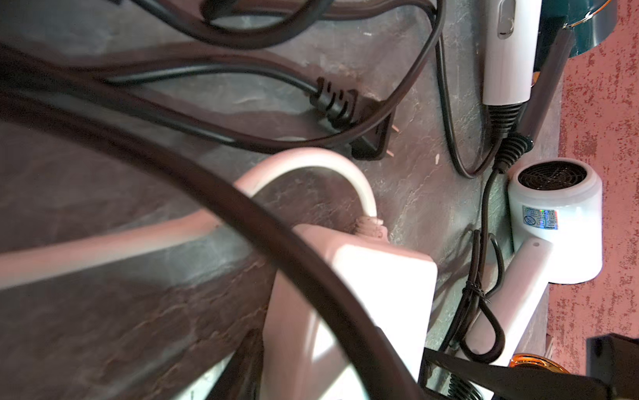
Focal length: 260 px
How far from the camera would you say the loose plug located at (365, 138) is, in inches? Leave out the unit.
4.4

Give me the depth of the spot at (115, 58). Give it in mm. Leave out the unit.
66

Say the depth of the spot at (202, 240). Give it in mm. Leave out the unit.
88

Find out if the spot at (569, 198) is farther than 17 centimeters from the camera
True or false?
True.

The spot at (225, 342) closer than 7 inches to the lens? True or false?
True.

